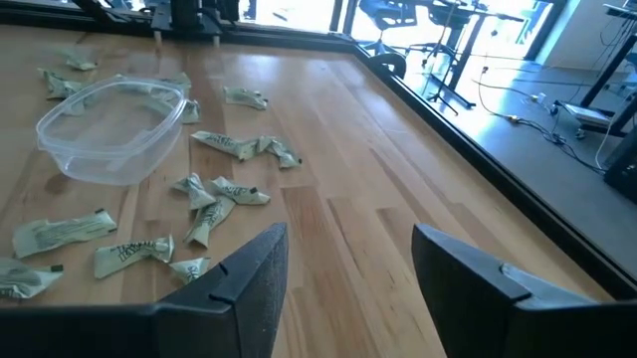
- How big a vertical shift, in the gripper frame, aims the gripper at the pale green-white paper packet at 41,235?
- 6.7 cm down.
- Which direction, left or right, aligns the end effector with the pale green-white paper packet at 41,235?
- Left.
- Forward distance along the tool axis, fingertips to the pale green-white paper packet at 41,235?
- 11.4 cm.
